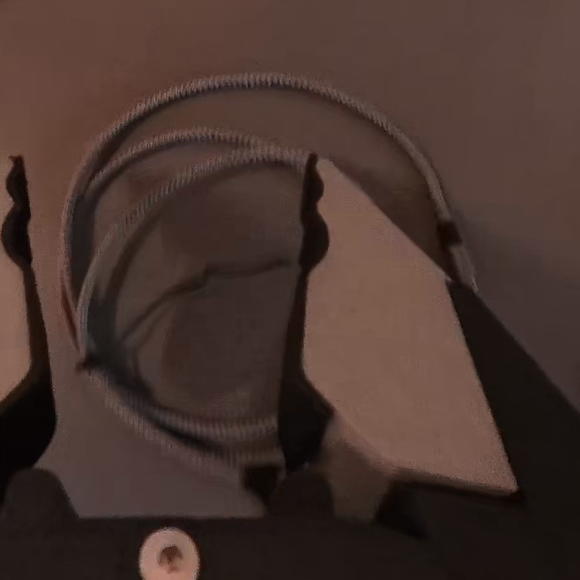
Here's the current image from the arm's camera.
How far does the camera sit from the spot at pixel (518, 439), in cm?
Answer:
It's roughly 7.7 centimeters from the lens.
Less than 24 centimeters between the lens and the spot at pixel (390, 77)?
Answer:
Yes.
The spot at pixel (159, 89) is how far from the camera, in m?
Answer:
Around 0.174 meters.
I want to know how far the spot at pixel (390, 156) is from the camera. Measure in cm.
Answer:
Approximately 18.6 centimeters.
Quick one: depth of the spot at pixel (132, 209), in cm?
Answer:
17.2 centimeters from the camera.
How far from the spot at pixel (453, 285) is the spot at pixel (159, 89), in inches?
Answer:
approx 5.0 inches
